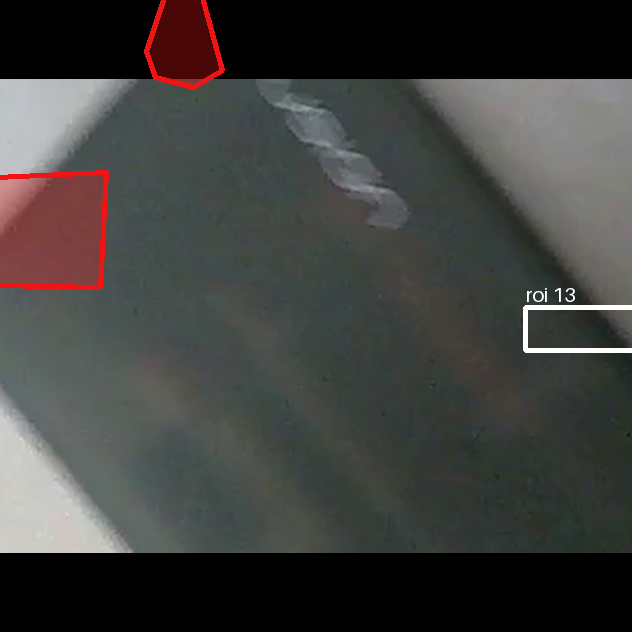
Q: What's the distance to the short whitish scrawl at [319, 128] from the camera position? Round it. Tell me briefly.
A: About 12 centimeters from the camera.
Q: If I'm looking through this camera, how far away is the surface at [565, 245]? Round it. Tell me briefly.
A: It's 12 centimeters away.
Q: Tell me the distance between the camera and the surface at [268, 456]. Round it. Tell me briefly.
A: Depth: 12 centimeters.
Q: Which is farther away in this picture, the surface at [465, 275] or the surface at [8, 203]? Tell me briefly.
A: The surface at [8, 203], it's more distant.
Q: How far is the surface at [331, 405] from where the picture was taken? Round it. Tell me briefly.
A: Depth: 12 centimeters.
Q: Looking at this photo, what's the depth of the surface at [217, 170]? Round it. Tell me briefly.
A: The surface at [217, 170] sits about 12 centimeters away.
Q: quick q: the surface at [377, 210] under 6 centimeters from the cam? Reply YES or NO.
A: NO
